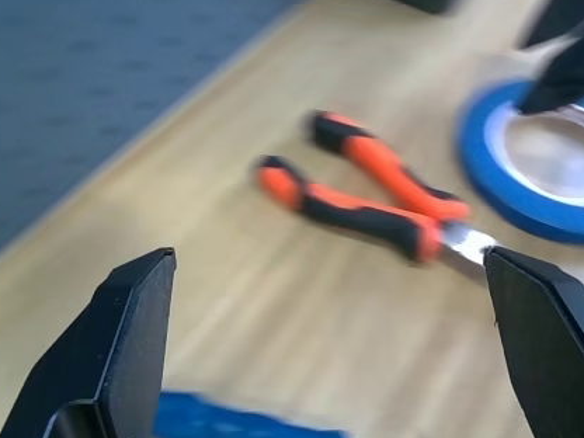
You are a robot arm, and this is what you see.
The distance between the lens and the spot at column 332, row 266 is 26.2cm.
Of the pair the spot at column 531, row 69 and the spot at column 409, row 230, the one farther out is the spot at column 531, row 69.
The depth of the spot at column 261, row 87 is 33.4cm.
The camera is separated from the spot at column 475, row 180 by 29.2cm.
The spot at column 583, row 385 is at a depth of 8.5cm.
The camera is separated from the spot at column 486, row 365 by 23.2cm.
